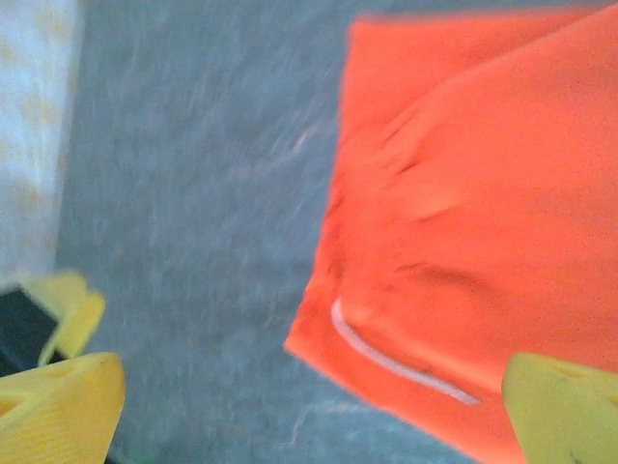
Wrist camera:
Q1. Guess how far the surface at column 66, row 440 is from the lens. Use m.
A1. 0.073 metres

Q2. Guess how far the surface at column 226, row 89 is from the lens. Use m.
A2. 0.441 metres

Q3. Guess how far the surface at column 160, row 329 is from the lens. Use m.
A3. 0.472 metres

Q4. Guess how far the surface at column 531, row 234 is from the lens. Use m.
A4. 0.249 metres

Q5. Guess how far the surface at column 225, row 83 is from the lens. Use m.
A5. 0.442 metres

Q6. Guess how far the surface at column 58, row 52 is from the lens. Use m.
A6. 0.625 metres

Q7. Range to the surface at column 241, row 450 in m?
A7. 0.398 metres

